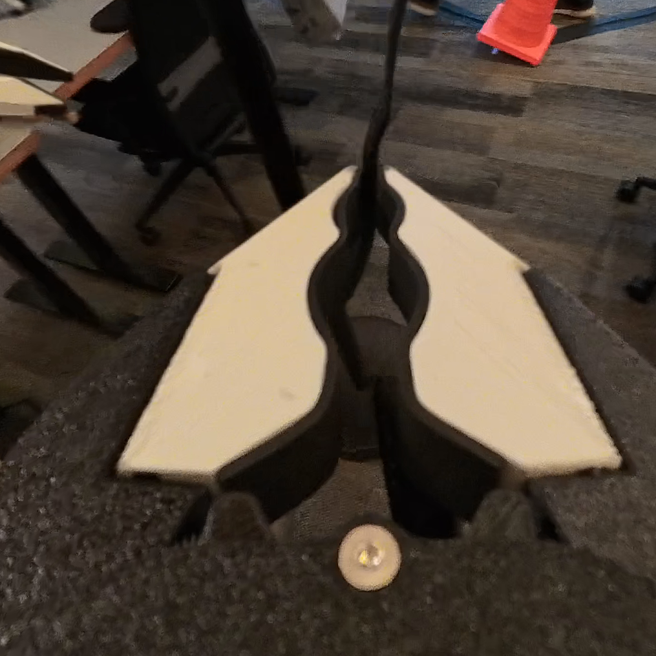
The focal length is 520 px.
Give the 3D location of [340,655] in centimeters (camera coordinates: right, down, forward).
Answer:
(0.2, 2.7, 5.2)

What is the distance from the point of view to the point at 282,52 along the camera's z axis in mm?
2464

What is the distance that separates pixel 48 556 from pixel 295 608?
28mm

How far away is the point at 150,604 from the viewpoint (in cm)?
5.6

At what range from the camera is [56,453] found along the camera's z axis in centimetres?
7.3

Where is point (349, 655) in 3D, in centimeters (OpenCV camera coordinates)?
(0.2, 2.7, 5.2)

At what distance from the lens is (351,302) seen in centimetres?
164.3

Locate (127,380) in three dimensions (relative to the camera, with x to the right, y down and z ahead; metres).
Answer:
(-0.028, 0.006, 0.080)

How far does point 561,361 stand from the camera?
0.077m

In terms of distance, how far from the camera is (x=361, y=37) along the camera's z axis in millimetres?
2410

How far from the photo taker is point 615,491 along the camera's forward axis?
0.063 meters

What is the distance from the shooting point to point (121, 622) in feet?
0.181

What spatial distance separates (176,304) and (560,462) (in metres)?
0.063

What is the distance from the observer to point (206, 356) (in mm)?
82
